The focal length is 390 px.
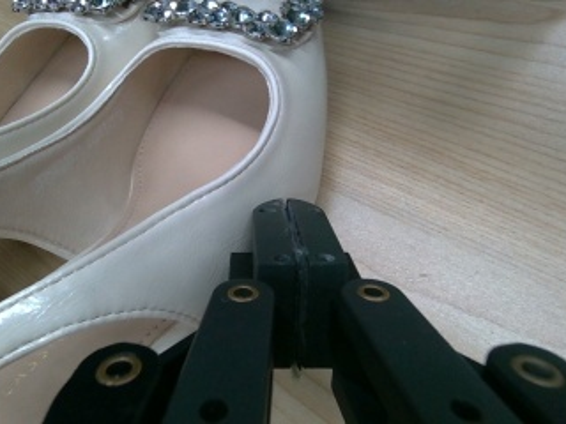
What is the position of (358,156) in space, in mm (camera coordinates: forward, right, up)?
(140, 26, 20)

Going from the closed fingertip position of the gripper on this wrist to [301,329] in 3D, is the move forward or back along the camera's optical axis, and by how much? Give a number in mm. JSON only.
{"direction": "back", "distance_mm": 34}

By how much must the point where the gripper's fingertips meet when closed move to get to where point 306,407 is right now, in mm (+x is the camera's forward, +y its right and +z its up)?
(1, 7, -51)

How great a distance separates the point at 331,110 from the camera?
149 millimetres

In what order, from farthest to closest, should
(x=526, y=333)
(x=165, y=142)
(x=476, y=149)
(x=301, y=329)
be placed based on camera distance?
1. (x=165, y=142)
2. (x=476, y=149)
3. (x=526, y=333)
4. (x=301, y=329)

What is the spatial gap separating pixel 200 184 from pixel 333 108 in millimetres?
58

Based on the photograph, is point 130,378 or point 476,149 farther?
point 476,149

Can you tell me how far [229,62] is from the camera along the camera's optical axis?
0.168 m

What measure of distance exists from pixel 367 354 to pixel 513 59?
5.07 inches

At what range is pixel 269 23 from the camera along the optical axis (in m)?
0.128

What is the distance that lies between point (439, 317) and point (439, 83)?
0.271ft

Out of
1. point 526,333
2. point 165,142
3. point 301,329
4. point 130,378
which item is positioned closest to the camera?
point 130,378

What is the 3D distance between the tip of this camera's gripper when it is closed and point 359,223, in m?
0.031

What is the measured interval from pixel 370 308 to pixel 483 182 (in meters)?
0.080

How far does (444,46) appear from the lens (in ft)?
0.487

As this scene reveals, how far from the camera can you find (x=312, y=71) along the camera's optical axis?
0.433 ft

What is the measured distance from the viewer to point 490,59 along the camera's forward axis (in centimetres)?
14.2

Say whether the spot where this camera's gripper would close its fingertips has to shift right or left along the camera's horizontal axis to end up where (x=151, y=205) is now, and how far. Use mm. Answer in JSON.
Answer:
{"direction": "left", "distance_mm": 52}

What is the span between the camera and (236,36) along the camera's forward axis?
133 mm

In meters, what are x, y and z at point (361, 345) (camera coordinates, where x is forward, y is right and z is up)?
(0.064, 0.013, -0.022)

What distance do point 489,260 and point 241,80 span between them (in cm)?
11.5

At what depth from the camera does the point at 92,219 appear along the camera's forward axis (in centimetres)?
14.2

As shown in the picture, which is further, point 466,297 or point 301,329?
point 466,297

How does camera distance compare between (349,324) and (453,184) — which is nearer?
(349,324)

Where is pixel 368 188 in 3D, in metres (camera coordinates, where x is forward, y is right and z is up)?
(0.134, 0.029, 0.008)

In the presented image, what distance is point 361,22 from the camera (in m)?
0.161

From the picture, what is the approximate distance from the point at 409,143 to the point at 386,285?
0.075 metres
